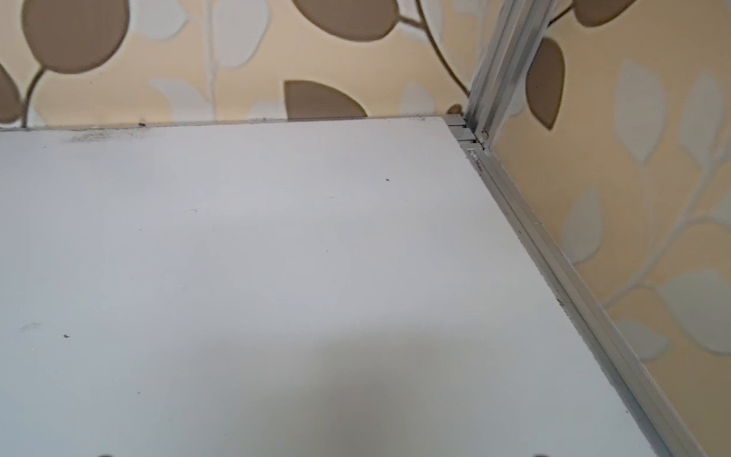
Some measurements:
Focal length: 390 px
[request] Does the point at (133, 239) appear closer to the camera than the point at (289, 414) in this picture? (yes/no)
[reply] No
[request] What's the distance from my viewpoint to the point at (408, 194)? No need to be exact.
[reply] 40 cm
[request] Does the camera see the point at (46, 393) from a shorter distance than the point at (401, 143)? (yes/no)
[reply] Yes
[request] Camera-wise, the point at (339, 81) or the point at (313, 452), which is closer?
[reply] The point at (313, 452)
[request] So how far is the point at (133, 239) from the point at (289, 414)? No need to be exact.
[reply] 19 cm
